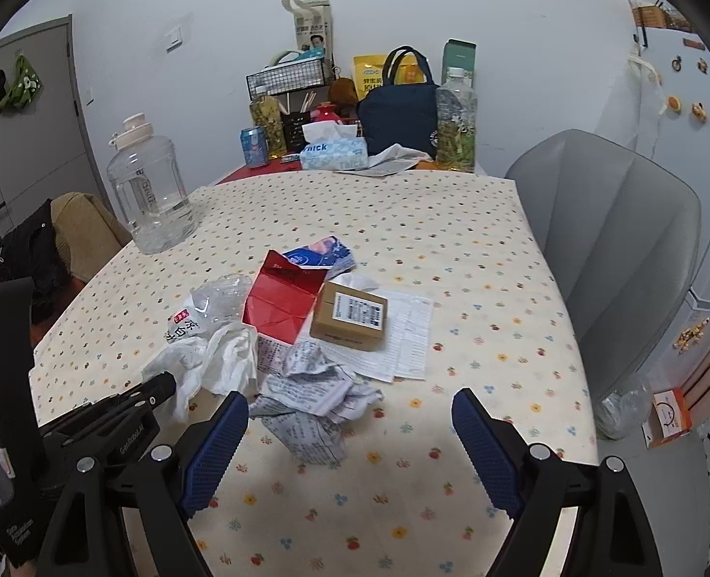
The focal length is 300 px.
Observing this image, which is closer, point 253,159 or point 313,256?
point 313,256

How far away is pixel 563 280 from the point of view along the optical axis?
0.536m

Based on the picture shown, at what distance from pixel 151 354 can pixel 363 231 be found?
0.285m

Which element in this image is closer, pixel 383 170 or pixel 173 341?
pixel 173 341

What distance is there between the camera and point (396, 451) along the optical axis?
0.529ft

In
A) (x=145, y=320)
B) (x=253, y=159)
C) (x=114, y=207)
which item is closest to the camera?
(x=145, y=320)

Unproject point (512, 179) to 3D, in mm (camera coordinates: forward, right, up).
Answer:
(570, 353, 251)

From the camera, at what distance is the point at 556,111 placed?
721 millimetres

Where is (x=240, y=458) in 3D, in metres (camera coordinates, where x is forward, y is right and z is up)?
(0.160, -0.074, -0.110)

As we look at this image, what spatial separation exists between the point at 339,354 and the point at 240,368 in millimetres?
70

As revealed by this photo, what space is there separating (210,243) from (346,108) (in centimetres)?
69.9

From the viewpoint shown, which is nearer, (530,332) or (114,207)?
(530,332)

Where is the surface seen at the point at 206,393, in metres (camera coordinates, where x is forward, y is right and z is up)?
(0.201, -0.117, -0.081)

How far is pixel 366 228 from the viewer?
0.382 meters

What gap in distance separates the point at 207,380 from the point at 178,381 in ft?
0.072

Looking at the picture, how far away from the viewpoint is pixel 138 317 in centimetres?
28.0

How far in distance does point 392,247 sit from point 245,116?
0.972m

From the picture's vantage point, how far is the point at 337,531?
0.405ft

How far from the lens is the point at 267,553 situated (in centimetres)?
11.1

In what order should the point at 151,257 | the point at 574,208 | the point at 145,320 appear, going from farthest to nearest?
1. the point at 574,208
2. the point at 151,257
3. the point at 145,320

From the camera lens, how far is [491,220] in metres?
0.389

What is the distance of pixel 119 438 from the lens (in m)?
0.085

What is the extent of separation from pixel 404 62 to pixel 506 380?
80.2 centimetres
